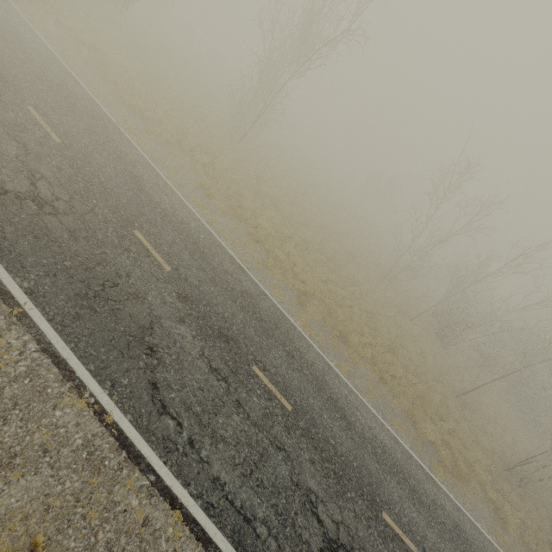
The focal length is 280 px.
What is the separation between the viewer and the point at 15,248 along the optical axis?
6391 millimetres

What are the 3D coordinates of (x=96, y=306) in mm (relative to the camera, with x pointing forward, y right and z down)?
(6730, -4385, 747)

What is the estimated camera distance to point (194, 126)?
1884cm

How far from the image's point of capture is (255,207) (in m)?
17.7

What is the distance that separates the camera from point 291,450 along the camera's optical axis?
25.2 feet

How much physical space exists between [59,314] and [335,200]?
32.4 metres

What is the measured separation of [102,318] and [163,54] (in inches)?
1117

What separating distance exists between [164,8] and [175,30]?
18.7 ft

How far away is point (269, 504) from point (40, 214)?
30.4ft

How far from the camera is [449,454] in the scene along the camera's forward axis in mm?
13359

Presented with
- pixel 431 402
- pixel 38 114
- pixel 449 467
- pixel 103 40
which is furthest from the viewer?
pixel 103 40

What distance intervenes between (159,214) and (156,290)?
3692mm

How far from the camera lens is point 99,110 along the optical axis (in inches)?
489

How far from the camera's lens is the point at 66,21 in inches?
613

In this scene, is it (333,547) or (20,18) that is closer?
(333,547)

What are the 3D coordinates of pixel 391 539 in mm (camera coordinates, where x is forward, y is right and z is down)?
(7945, 3315, 7585)

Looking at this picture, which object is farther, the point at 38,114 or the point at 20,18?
the point at 20,18

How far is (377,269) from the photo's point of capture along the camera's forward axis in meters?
25.6

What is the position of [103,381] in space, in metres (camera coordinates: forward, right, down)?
(5.89, -3.67, 2.25)

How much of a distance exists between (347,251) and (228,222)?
13.7m

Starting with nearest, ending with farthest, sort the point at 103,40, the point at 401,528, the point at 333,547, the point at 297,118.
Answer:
the point at 333,547 < the point at 401,528 < the point at 103,40 < the point at 297,118

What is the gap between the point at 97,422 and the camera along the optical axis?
5.49 m

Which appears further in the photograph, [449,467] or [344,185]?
[344,185]
